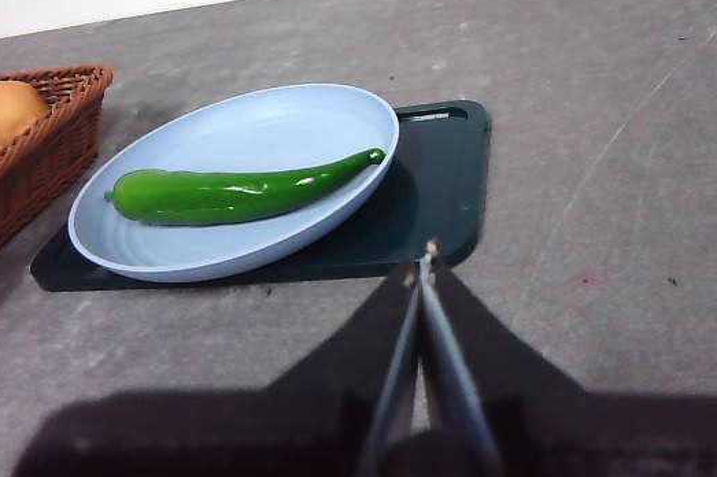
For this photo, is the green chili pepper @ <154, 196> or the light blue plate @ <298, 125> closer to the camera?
That's the green chili pepper.

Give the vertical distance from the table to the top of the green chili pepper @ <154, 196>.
Its top is 0.039 m up.

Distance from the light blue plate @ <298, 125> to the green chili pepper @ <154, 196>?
Just about 0.120 m.

